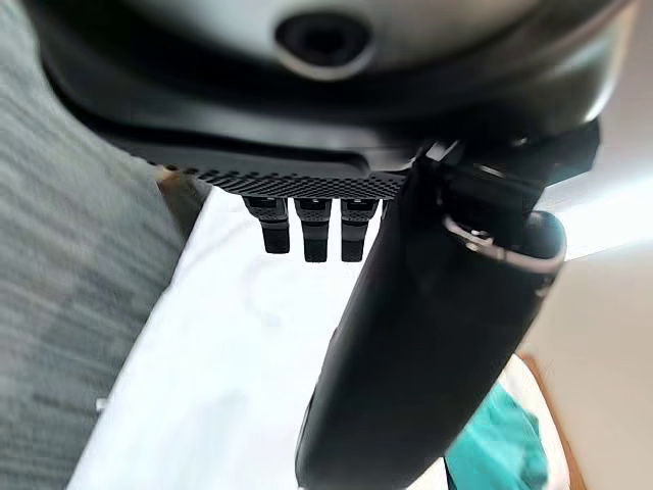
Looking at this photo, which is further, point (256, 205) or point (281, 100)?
point (256, 205)

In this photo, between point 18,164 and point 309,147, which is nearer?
point 309,147

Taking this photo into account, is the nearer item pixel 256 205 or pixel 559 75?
pixel 559 75

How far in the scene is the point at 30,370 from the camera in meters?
0.546

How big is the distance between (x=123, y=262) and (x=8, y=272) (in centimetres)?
22.2

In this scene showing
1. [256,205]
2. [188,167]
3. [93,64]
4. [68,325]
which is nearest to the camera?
[93,64]

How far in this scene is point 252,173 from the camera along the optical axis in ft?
0.224

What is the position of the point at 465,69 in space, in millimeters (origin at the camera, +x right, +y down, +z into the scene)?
(20, -29, 49)

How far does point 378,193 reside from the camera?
0.083 meters

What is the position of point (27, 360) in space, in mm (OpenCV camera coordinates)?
(-563, 186, 546)

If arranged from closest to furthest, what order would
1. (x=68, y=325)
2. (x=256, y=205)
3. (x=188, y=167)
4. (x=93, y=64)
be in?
1. (x=93, y=64)
2. (x=188, y=167)
3. (x=256, y=205)
4. (x=68, y=325)

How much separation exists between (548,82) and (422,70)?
0.092ft

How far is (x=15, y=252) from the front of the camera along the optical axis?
0.579 meters

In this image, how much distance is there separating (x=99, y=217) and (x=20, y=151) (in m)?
0.188

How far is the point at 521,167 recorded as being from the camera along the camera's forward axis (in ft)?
0.177

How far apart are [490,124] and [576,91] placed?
32 mm

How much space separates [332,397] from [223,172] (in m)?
0.055

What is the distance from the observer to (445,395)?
61mm

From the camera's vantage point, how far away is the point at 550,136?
0.060 m

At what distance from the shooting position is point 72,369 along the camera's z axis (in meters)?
0.613

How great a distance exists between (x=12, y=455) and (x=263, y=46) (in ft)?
2.537

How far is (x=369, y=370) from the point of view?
0.062m

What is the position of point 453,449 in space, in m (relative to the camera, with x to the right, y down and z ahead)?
(0.106, 0.182, 0.293)
